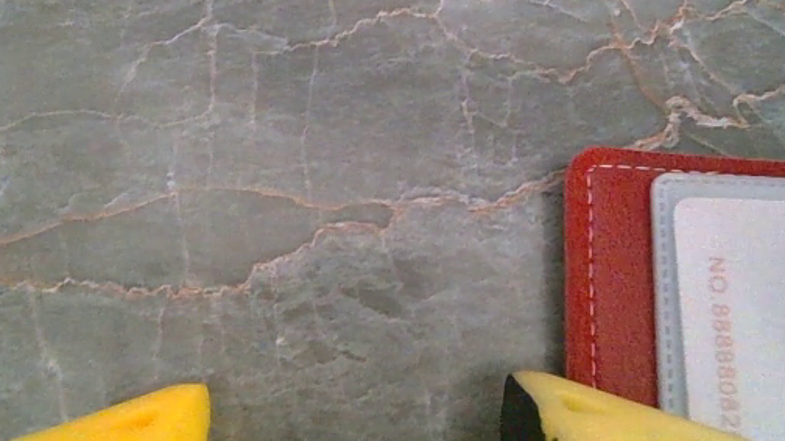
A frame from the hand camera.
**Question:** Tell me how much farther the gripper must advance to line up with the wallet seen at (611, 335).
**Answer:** 6 mm

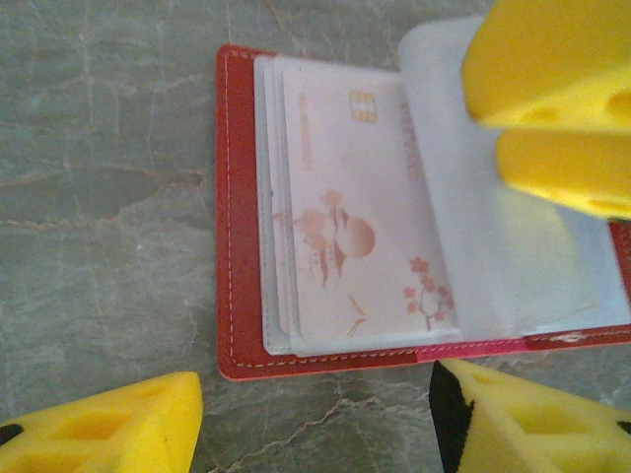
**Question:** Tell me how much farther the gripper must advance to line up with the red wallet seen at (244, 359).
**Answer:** 11 mm

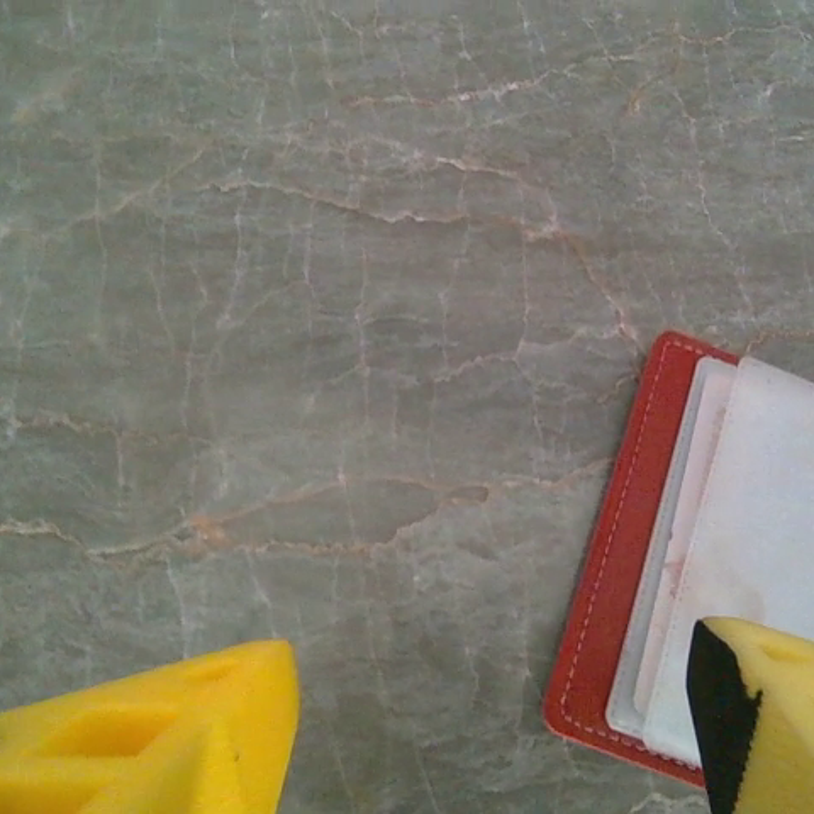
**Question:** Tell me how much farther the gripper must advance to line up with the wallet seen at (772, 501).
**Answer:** 69 mm

